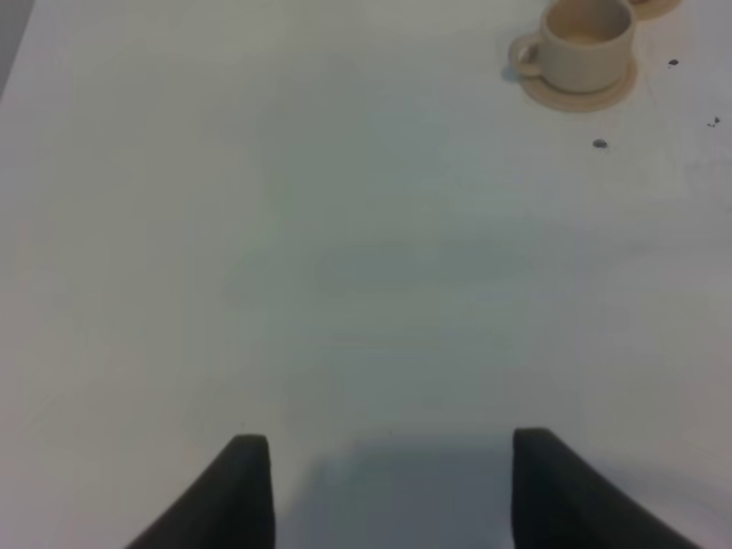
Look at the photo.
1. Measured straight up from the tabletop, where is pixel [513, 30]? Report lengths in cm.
0.0
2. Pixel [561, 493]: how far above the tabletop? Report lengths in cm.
19.4
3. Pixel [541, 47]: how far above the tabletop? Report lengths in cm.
3.0
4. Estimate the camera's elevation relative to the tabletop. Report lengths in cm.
29.3
